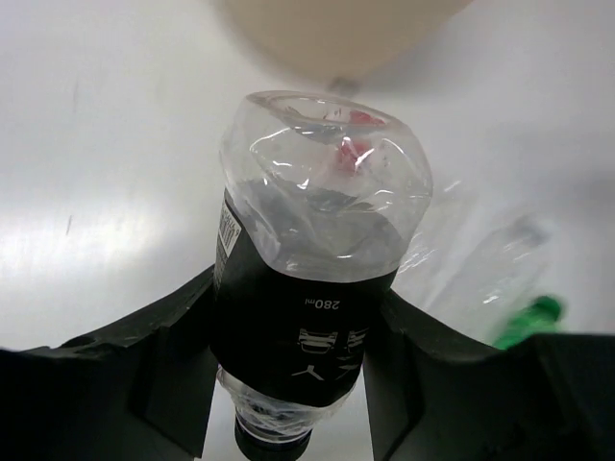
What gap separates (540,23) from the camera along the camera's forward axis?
21.39 inches

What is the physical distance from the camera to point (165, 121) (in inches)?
13.28

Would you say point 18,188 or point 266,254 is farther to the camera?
point 18,188

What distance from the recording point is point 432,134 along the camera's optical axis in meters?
0.451

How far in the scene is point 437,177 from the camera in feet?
1.468

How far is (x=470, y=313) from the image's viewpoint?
448 mm

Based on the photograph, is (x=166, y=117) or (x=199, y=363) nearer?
(x=199, y=363)

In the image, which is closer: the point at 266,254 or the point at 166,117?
the point at 266,254

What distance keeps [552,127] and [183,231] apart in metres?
0.522

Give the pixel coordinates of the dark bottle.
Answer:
[322, 206]

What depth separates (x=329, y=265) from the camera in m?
0.097

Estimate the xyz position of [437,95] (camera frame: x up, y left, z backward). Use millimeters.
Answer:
(169, -159, -459)

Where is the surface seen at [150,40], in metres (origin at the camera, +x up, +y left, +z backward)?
(0.175, 0.142, -0.338)

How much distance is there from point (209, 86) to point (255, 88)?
43 mm

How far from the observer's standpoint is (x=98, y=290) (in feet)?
1.006

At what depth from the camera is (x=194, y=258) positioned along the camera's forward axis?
0.337 m

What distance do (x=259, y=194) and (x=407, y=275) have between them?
0.345m

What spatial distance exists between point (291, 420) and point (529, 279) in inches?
18.70
